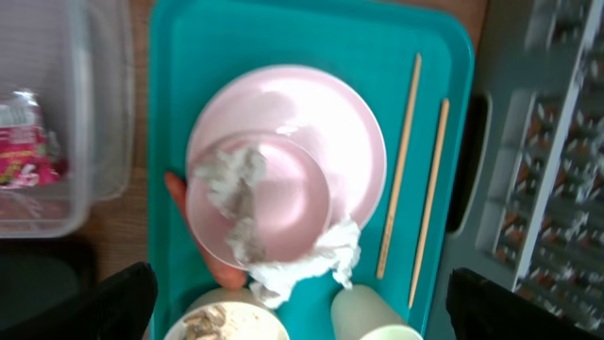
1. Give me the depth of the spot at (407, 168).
32.7 centimeters
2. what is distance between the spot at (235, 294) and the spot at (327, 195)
13.2 centimeters
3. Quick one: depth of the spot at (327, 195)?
26.8 centimeters
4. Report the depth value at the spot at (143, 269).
8.9 centimeters
